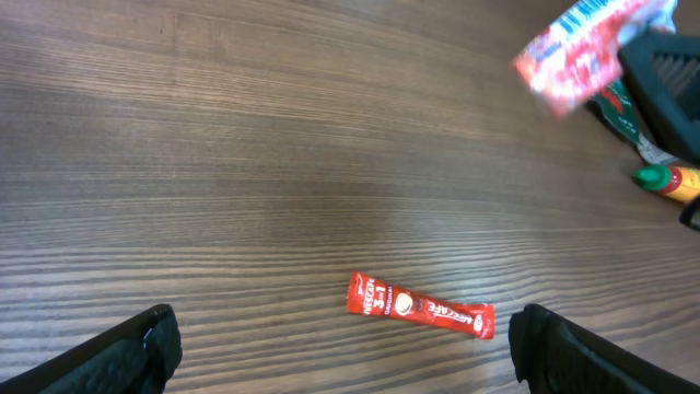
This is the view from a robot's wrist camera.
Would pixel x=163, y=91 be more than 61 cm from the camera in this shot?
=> No
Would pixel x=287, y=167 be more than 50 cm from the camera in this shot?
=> No
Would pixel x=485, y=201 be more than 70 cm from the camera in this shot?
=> No
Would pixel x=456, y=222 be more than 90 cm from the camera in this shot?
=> No
